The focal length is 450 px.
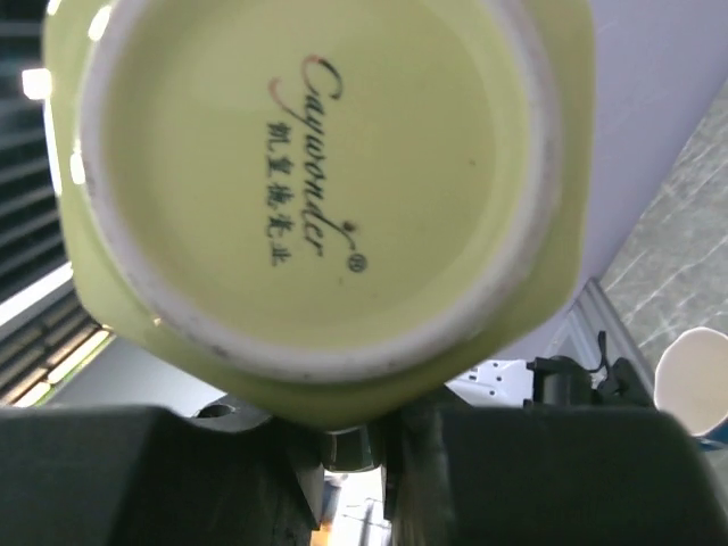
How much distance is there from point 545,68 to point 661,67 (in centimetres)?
68.2

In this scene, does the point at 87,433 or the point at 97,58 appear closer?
the point at 87,433

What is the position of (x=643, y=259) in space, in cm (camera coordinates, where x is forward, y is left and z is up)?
(63.9, -39.0, 1.6)

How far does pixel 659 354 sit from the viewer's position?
0.546 metres

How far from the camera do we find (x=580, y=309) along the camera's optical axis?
76.3 cm

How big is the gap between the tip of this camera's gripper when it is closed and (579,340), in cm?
69.0

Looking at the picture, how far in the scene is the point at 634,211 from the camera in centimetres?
68.6

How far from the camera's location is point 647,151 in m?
0.644

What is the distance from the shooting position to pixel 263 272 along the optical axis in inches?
2.80

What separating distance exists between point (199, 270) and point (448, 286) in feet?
0.130

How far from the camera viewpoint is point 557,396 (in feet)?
1.634

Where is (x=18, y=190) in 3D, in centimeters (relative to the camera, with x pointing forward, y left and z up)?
(220.8, 177.4, 40.2)

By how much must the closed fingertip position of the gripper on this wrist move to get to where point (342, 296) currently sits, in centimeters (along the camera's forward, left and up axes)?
(-7.7, 0.0, 1.4)

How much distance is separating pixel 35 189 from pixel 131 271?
2.758m

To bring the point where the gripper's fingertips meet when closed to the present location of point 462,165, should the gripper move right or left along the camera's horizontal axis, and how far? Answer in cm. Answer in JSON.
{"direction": "right", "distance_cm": 2.0}

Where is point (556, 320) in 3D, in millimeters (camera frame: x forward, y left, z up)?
(814, -336, -90)

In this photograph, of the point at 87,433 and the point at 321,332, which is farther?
the point at 321,332

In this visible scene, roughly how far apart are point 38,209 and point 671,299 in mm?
2736

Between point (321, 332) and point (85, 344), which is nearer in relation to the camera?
point (321, 332)

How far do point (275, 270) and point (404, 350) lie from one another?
24 mm

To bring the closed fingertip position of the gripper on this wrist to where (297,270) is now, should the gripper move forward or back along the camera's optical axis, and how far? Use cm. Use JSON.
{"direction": "back", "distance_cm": 7.8}

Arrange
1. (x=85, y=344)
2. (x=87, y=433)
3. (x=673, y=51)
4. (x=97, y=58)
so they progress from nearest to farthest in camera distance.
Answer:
(x=87, y=433) → (x=97, y=58) → (x=673, y=51) → (x=85, y=344)

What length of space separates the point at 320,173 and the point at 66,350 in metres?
3.387

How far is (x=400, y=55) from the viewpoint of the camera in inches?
2.85

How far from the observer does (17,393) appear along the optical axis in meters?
2.564

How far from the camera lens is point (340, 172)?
7.3cm

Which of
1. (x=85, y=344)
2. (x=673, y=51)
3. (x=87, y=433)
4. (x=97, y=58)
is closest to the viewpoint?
(x=87, y=433)
